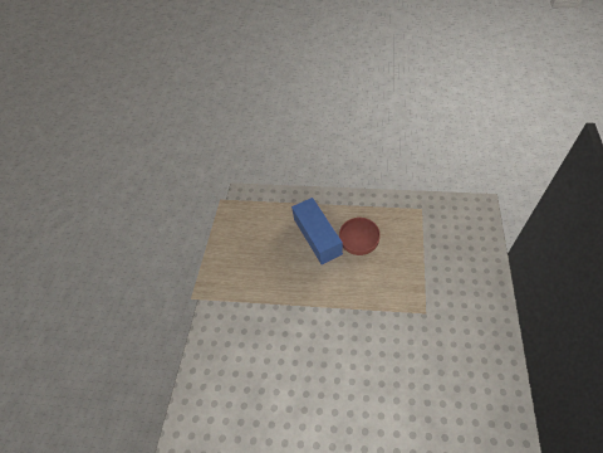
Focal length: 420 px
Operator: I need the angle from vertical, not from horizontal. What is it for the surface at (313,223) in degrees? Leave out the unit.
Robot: 90
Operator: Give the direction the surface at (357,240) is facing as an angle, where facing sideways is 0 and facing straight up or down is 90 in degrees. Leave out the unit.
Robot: 90
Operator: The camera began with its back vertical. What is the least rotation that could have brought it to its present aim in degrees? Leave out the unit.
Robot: 55
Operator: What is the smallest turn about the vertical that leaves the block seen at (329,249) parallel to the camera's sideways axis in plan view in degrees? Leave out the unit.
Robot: 64
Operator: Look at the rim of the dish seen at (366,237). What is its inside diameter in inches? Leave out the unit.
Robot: 4.0
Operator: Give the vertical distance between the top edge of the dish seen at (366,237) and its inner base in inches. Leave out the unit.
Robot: 0.6
